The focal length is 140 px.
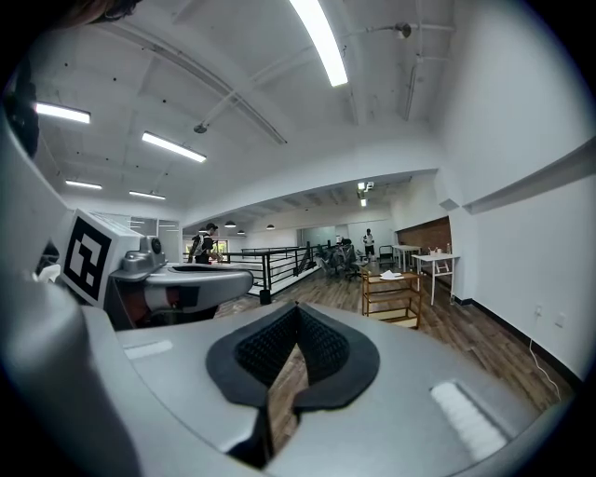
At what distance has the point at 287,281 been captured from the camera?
149.24 inches

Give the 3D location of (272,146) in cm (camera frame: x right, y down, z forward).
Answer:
(-59.6, -199.1, 296.8)

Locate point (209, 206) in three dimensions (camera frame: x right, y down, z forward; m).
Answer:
(-2.797, -0.815, 4.018)

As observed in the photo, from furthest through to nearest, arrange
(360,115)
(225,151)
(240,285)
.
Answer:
1. (225,151)
2. (360,115)
3. (240,285)

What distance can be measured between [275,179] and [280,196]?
43.6 centimetres

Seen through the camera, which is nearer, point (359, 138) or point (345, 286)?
point (359, 138)

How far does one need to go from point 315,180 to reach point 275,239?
3.567 m

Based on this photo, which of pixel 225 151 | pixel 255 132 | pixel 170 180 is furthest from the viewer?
pixel 170 180

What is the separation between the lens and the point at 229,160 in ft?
11.565

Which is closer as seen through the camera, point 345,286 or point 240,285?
point 240,285

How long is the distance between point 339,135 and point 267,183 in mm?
1760

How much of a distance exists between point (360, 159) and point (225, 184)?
3.532 meters

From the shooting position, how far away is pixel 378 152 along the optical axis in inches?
77.41

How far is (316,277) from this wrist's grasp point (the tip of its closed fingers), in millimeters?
4591

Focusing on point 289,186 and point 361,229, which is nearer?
point 289,186

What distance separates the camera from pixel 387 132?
1.872 m

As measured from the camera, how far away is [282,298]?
9.096 ft

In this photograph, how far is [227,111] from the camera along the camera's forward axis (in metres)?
1.963

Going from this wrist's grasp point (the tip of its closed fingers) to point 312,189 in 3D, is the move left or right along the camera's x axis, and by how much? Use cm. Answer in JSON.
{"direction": "right", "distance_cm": 27.4}

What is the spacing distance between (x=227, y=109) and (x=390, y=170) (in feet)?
9.938

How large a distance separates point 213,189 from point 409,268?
22.630ft

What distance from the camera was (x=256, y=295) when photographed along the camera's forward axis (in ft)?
9.438

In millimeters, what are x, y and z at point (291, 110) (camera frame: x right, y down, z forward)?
(-124, -2187, 2064)

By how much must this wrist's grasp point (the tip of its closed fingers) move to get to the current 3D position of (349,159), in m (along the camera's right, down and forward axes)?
(0.898, -1.298, 2.085)

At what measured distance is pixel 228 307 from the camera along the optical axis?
2.275 m

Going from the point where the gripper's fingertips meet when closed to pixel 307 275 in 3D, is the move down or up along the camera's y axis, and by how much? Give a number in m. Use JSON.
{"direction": "down", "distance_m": 1.418}

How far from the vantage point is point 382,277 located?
1.454 metres
